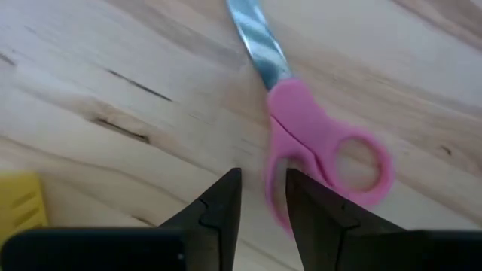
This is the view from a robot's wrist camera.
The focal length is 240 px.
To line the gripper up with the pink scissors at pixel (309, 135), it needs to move 0.017 metres right.
